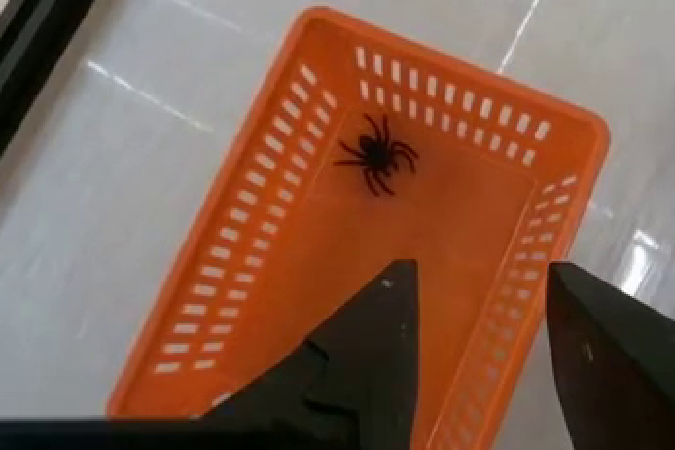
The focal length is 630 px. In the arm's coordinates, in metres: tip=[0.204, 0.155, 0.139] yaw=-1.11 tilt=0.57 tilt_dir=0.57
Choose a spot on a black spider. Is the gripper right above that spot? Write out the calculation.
Black spider: at (374, 156)
Where the gripper would land: (479, 307)
Gap right in the image: about -0.042 m
Gap up in the image: about 0.060 m
Image right, in the arm's axes = (cos(yaw), sin(yaw)) = (cos(-1.11), sin(-1.11)) = (0.445, -0.896)
Image up, in the arm's axes = (-sin(yaw), cos(yaw)) = (0.896, 0.445)
Move = gap right * image right + gap up * image up = -0.042 * (0.445, -0.896) + 0.060 * (0.896, 0.445) = (0.035, 0.064) m
New position = tip + move = (0.204, 0.155) + (0.035, 0.064) = (0.239, 0.219) m
Length of the move = sqrt(0.035^2 + 0.064^2) = 0.073 m
Lined up (within 0.02 m)? 0.073 >= 0.02, so no
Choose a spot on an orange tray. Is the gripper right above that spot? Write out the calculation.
Orange tray: at (335, 248)
Where the gripper would land: (479, 307)
Gap right in the image: about -0.058 m
Gap up in the image: about 0.023 m
Image right, in the arm's axes = (cos(yaw), sin(yaw)) = (cos(-1.11), sin(-1.11)) = (0.445, -0.896)
Image up, in the arm's axes = (-sin(yaw), cos(yaw)) = (0.896, 0.445)
Move = gap right * image right + gap up * image up = -0.058 * (0.445, -0.896) + 0.023 * (0.896, 0.445) = (-0.005, 0.062) m
New position = tip + move = (0.204, 0.155) + (-0.005, 0.062) = (0.199, 0.217) m
Length of the move = sqrt((-0.005)^2 + 0.062^2) = 0.062 m
Lined up (within 0.02 m)? 0.062 >= 0.02, so no
